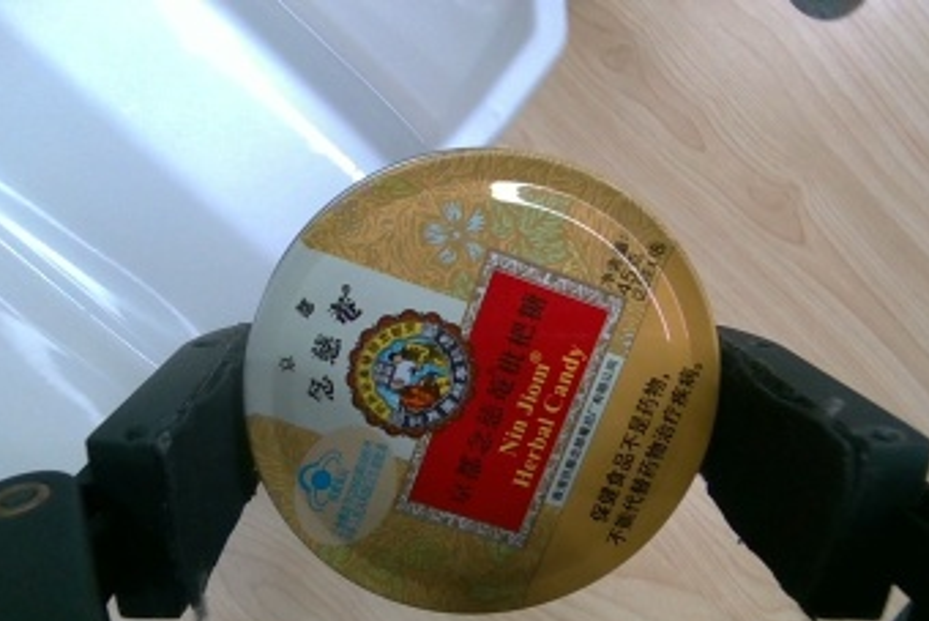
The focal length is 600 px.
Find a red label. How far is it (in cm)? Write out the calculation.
Pixel: (536, 329)
Edges: (467, 516), (551, 290)
Apparent span = √((551 − 467)² + (516 − 290)²) = 241 px
Actual span ≈ 3.1 cm
Distance = focal length × actual span / apparent span = 600 × 3.1 / 241 = 7.7 cm
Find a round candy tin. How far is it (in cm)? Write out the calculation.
Pixel: (484, 354)
Edges: (247, 381), (717, 381)
Apparent span = 717 − 247 = 470 px
Actual span ≈ 6.2 cm
Distance = focal length × actual span / apparent span = 600 × 6.2 / 470 = 7.9 cm
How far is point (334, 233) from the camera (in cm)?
7.3
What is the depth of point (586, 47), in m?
0.26
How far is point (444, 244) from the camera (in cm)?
7.2
